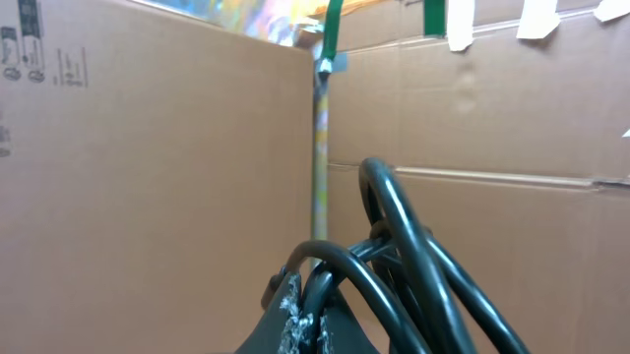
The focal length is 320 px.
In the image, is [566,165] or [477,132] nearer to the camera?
[566,165]

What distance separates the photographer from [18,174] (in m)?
0.422

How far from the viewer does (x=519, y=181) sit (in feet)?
2.094

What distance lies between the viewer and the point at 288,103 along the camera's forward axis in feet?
2.579

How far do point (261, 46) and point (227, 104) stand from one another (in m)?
0.159

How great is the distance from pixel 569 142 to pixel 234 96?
0.647m

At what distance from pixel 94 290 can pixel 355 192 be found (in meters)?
0.614

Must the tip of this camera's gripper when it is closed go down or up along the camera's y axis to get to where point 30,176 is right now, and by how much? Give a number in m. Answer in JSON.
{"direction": "up", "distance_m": 0.035}

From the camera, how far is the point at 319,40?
0.900 meters

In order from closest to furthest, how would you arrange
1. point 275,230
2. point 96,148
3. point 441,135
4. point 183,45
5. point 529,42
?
point 96,148 → point 183,45 → point 529,42 → point 441,135 → point 275,230

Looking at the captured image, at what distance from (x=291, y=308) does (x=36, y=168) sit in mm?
527

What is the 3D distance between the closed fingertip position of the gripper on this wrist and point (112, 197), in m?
0.526

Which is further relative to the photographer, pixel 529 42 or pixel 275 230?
pixel 275 230

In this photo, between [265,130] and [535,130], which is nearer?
[535,130]

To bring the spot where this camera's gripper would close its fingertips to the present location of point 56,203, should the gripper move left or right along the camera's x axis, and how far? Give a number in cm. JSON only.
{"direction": "left", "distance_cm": 37.3}

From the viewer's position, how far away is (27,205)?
0.432m

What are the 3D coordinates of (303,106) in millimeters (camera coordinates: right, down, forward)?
(-32, -184, 830)

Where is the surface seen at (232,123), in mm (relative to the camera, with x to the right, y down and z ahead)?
(-173, -113, 666)

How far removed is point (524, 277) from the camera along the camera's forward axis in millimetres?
651

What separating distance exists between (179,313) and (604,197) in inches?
32.00

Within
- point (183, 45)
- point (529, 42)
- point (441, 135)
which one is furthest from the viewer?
point (441, 135)

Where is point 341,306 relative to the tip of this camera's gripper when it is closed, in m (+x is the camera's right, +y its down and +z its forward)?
(0.007, -0.005, -0.023)

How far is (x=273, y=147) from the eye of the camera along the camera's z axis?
2.496ft

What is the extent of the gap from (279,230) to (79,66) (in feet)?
1.710

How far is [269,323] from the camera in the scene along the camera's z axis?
0.212 ft

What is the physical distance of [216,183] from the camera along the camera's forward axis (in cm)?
65.0

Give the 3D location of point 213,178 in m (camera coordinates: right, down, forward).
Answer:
(-0.207, 0.002, 0.643)
